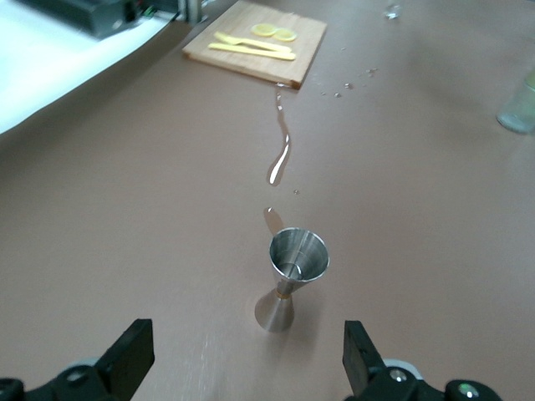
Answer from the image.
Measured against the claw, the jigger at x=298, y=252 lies right.
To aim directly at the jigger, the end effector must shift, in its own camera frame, up.
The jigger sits 27.6cm from the camera.
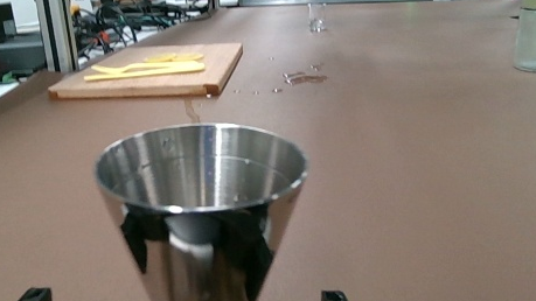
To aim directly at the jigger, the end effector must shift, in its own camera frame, up.
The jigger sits 16.4cm from the camera.
